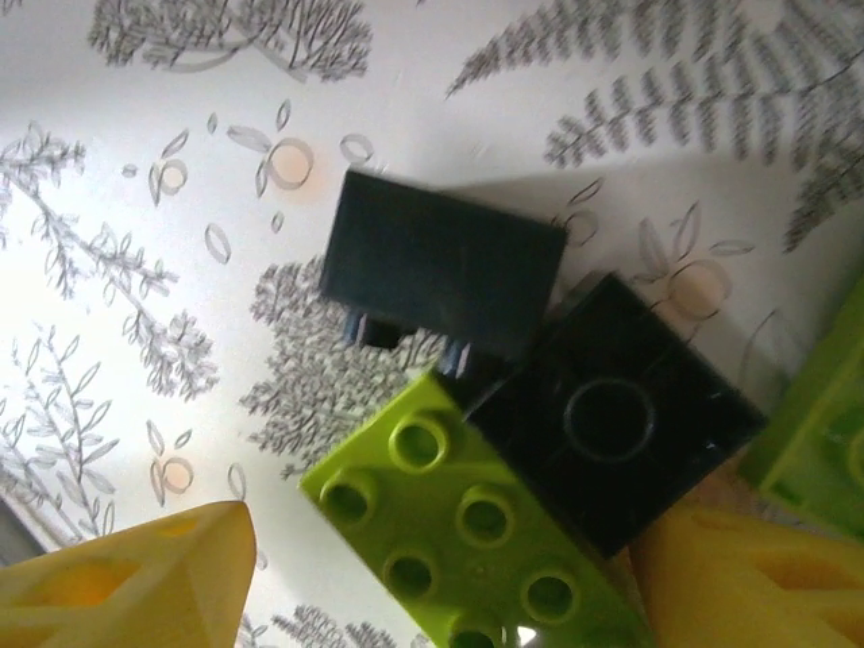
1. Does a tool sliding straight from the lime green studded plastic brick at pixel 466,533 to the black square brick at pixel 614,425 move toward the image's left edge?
no
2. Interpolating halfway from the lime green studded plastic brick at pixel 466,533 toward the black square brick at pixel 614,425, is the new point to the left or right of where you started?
right
